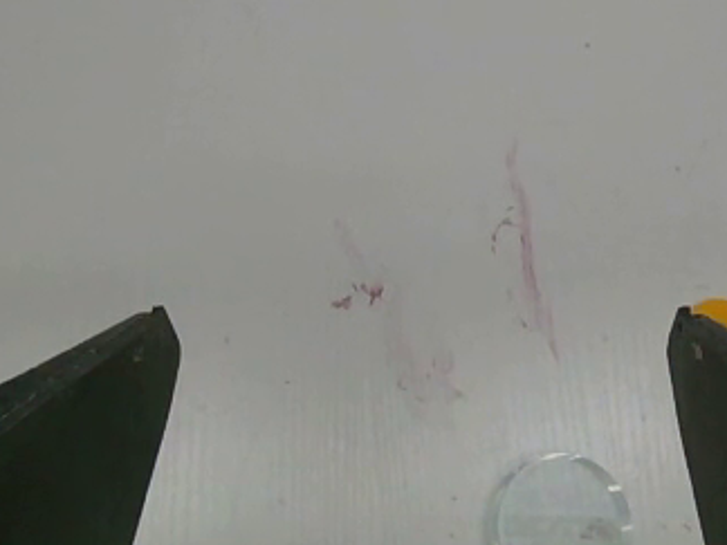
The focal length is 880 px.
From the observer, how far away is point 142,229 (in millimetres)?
409

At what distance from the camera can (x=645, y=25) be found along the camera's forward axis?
0.490m

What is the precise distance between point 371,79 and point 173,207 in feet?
0.394

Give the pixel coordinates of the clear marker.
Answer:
(562, 525)

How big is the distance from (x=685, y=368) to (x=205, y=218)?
0.307 meters

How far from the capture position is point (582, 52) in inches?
18.79

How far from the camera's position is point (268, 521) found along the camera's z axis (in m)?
0.378

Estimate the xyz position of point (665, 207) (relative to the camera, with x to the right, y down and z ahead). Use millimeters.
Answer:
(161, -35, 454)

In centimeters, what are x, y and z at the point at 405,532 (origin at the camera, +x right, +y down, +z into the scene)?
(1.9, 11.2, 38.4)

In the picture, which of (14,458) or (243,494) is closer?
(14,458)

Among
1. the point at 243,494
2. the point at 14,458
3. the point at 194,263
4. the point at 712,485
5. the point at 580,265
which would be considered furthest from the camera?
the point at 580,265

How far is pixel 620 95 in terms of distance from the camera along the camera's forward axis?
0.472 m

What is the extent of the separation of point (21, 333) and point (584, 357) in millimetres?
253

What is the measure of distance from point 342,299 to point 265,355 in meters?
0.043

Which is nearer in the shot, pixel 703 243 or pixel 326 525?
pixel 326 525

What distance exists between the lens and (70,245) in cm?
40.2

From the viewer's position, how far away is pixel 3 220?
1.318 ft

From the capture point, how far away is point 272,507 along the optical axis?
379 mm
